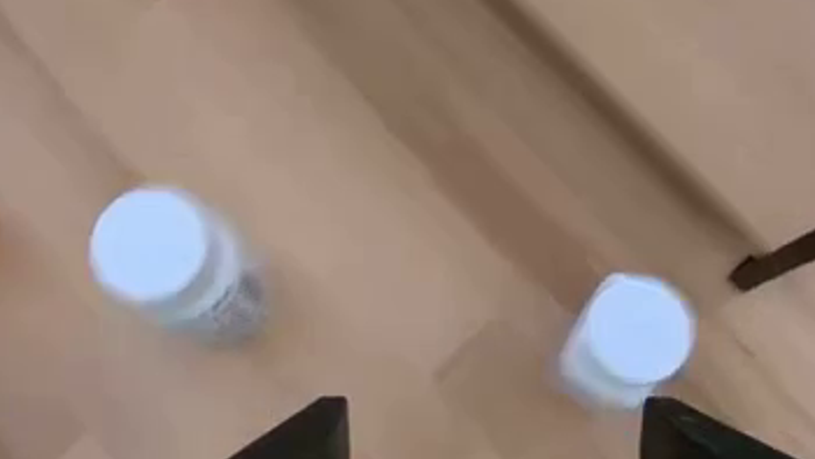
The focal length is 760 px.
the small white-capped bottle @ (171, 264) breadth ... 0.05 m
